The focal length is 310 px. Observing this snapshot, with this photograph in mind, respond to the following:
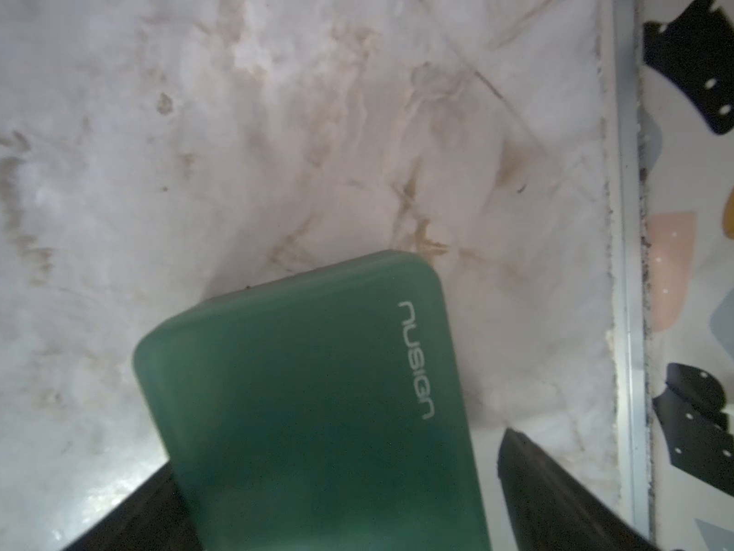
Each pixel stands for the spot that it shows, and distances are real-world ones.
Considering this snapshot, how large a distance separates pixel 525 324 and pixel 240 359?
8.7 cm

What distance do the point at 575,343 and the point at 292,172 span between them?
0.105 meters

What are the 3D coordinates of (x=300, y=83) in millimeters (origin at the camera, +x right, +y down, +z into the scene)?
(-18, -48, 82)

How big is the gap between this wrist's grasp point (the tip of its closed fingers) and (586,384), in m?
0.079

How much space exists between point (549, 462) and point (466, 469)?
0.073 ft

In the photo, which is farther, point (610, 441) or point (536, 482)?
point (610, 441)

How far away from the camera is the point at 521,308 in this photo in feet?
0.330

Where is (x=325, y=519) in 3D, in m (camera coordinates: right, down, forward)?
(-0.010, 0.056, 0.076)

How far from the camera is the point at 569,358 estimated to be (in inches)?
4.16

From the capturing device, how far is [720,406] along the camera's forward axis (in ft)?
0.456

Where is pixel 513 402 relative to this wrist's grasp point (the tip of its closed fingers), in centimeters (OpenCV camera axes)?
(5.1, -1.0, 1.1)

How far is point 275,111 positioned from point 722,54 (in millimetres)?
161

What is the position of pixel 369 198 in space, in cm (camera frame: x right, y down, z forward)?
(0.1, -2.1, 8.9)

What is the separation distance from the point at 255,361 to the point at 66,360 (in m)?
0.065

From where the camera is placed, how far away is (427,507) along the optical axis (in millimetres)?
78

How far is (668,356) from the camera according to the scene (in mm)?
156

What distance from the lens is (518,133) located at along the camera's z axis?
9.1 cm

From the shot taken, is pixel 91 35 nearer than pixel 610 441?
Yes

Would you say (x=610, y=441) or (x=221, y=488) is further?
(x=610, y=441)

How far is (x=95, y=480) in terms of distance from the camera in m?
0.094

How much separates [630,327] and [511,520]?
4.75 inches

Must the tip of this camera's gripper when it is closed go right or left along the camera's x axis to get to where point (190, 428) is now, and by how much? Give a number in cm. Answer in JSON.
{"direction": "left", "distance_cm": 3.9}

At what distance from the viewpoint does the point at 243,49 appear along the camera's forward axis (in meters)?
0.079

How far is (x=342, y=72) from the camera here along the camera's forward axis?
83 mm

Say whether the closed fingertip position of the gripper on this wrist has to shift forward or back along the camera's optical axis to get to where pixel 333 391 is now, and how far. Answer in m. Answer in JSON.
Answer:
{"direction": "back", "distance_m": 0.025}
